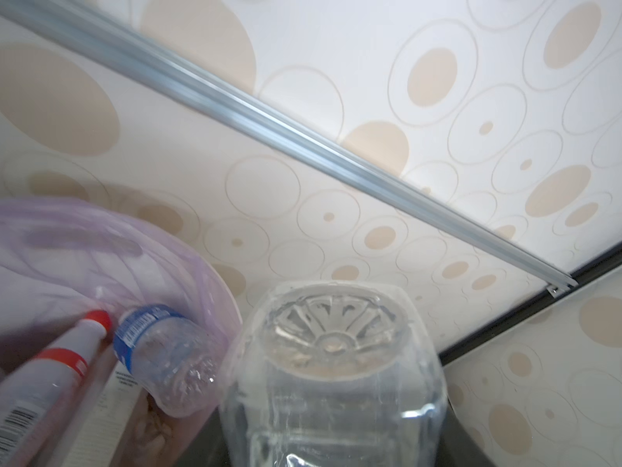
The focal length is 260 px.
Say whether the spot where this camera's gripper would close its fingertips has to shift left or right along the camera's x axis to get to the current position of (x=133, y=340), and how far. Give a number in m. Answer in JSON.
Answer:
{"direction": "left", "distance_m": 0.179}

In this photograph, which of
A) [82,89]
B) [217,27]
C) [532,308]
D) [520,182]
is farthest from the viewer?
[532,308]

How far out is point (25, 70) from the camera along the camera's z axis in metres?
0.267

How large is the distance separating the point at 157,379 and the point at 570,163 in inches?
24.10

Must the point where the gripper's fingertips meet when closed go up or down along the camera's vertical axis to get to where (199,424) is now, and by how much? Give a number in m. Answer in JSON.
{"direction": "down", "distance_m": 0.123}

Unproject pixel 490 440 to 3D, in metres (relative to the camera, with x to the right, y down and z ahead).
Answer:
(0.496, 0.534, 0.683)

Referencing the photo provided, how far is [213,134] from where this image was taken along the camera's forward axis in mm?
323

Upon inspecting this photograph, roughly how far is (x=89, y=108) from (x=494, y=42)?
0.440 metres

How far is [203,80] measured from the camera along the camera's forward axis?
26.1 centimetres

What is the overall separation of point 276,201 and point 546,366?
0.775m

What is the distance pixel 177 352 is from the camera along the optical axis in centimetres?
25.6

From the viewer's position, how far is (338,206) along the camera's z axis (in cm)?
41.4

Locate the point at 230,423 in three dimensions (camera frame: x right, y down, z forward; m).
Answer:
(-0.021, 0.046, 0.069)

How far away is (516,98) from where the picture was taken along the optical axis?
312 millimetres

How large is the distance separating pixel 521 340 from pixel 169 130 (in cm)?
91.4

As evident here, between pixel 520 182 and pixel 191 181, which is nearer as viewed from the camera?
pixel 191 181

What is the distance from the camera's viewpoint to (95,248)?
27.8cm

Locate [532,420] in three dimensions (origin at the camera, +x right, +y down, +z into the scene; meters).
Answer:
(0.559, 0.441, 0.616)

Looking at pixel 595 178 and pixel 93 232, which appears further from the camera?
pixel 595 178

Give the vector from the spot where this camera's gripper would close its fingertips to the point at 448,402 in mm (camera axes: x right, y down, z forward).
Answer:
(433, 452, 702)

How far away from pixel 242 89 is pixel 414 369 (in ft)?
0.996

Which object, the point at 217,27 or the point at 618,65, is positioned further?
the point at 618,65

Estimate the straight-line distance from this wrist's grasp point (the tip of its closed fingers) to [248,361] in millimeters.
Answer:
41

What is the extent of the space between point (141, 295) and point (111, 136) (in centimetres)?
17.3

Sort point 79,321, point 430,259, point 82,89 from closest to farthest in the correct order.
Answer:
point 82,89
point 79,321
point 430,259

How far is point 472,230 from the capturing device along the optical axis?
16.65 inches

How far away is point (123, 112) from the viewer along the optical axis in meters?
0.298
